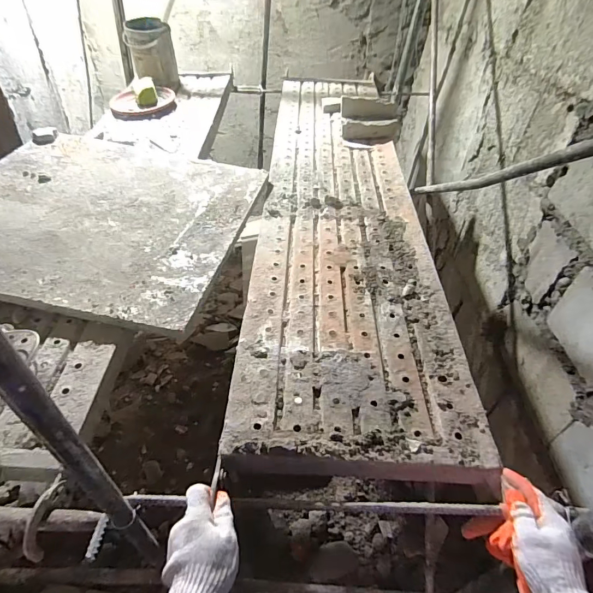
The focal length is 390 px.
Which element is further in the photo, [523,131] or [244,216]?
[523,131]

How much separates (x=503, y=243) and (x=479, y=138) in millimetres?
439

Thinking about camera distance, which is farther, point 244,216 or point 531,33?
point 531,33

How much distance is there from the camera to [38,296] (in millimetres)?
754

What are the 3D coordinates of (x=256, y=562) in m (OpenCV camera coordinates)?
(-0.124, 0.826, 1.219)

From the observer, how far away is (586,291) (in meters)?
0.893

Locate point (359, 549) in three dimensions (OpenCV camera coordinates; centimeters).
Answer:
(19.4, 77.8, 121.1)

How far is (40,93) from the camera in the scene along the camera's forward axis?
54.63 inches

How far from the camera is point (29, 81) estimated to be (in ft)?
4.344

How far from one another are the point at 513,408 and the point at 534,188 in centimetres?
63.4

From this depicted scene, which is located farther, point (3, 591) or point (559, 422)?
point (3, 591)

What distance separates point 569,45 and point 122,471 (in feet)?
5.912

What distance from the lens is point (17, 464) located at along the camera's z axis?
56.3 centimetres

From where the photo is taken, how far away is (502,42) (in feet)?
4.213

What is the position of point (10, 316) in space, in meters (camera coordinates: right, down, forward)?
(-0.547, 0.039, 0.750)

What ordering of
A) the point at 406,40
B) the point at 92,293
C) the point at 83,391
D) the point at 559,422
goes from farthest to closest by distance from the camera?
1. the point at 406,40
2. the point at 559,422
3. the point at 92,293
4. the point at 83,391

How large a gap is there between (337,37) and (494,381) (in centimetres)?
184.8

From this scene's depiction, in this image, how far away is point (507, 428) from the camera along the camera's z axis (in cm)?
117.2

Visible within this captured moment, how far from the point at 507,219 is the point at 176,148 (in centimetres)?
107.1

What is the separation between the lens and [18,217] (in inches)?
36.25

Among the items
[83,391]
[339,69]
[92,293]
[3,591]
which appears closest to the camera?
[83,391]

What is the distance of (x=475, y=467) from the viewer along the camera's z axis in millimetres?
546

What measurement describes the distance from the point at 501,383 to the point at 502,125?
0.823 metres
